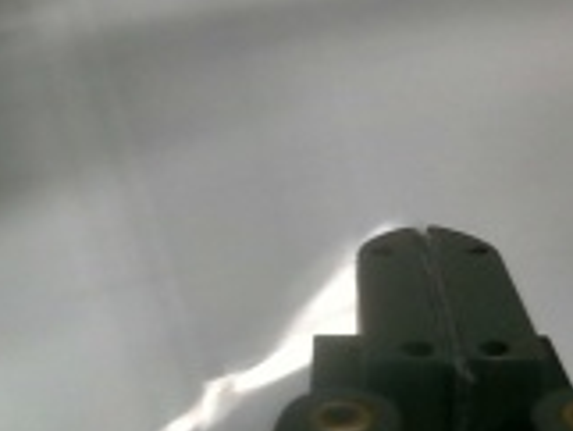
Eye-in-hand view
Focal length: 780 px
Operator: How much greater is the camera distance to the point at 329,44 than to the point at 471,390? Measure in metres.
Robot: 0.124 meters.
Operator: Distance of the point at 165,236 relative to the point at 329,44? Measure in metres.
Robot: 0.069 meters.
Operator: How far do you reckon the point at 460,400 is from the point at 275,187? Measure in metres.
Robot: 0.106 meters.
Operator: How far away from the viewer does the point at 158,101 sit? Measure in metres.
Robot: 0.165 meters.
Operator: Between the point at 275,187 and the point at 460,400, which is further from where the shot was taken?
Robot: The point at 275,187.
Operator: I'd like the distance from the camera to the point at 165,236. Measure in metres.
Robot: 0.156 meters.
